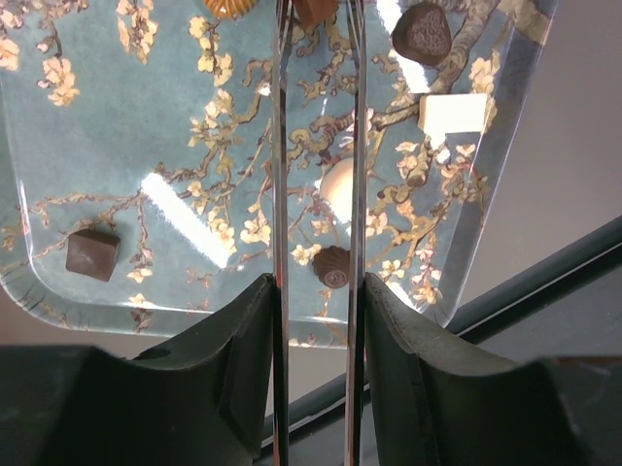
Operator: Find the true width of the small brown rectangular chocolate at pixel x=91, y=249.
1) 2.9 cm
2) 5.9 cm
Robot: 1
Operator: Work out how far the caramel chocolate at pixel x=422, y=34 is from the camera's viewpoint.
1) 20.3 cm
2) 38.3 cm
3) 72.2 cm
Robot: 1
